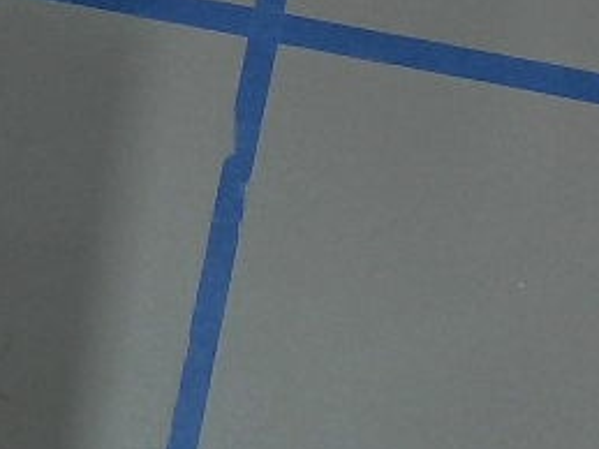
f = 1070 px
The range from the camera to pixel column 308, row 410 is 37 cm.
The estimated depth of pixel column 193, row 179 from the camera is 35 cm.
The Euclidean distance from pixel column 114, row 116 to pixel column 308, row 410 measures 12 cm.
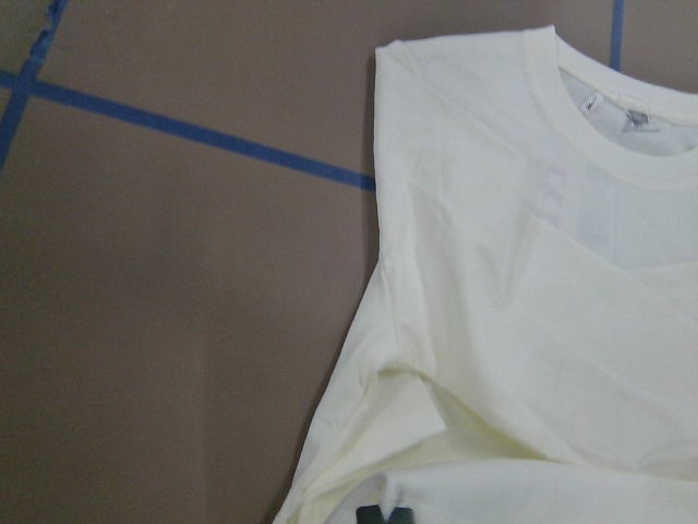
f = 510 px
The range from the camera to pixel column 147, row 459 is 28 cm.
The estimated depth of pixel column 376, row 311 from the camera is 32 cm.
The Euclidean distance from pixel column 147, row 459 to pixel column 558, row 461 measures 25 cm.
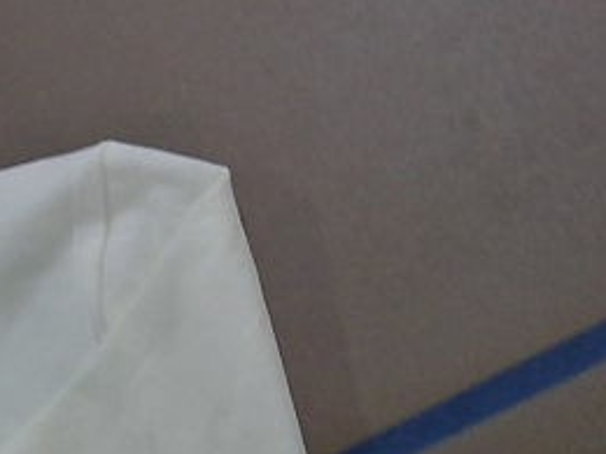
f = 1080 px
The range from the camera to pixel column 103, row 254 is 34 cm.
The estimated depth of pixel column 455, row 422 from the camera is 30 cm.
The Euclidean distance from pixel column 455, row 422 to pixel column 103, row 254 measures 12 cm.
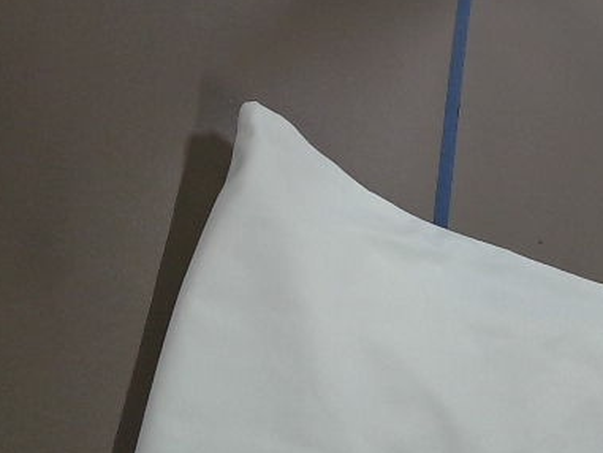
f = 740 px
The range from the camera to pixel column 249, row 35 is 34 cm.
The estimated depth of pixel column 57, row 72 from the camera is 28 cm.
The Euclidean distance from pixel column 87, row 373 to pixel column 404, row 399 measures 14 cm.
